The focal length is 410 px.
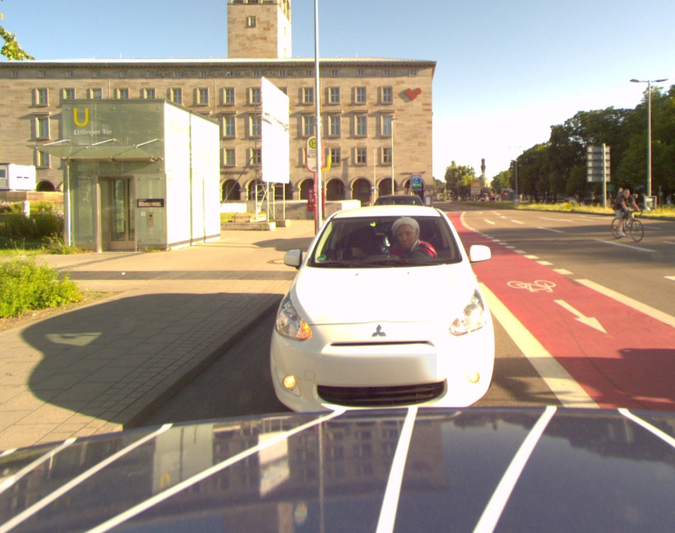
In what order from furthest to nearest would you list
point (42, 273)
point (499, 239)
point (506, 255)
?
1. point (499, 239)
2. point (506, 255)
3. point (42, 273)

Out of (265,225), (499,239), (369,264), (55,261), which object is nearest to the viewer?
(369,264)

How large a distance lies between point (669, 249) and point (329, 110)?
4973 centimetres

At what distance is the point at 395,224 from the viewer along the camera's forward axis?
4203 millimetres

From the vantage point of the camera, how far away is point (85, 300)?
7.51 metres

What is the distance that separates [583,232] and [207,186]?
566 inches

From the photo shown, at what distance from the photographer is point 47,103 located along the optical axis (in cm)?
6060

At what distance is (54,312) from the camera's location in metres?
6.56

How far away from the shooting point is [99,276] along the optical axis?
9.59 meters

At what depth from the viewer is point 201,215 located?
14435mm

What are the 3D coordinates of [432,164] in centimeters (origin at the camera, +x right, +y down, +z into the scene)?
(1314, -1380, 5312)

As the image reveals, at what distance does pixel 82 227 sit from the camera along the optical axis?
12802mm

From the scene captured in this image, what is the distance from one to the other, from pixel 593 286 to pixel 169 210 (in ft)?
36.2

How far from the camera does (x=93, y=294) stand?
26.1ft

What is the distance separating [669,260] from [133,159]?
13848mm

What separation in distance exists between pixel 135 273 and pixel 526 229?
15.3m

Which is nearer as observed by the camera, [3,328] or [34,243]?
[3,328]

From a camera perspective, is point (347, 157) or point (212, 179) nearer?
point (212, 179)

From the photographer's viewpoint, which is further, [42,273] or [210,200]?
[210,200]

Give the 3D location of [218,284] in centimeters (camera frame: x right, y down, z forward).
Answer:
(-208, 27, 824)

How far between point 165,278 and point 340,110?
163 ft

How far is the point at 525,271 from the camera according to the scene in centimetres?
847

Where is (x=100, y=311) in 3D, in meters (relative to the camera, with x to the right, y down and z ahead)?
(-3.33, 0.57, 6.91)
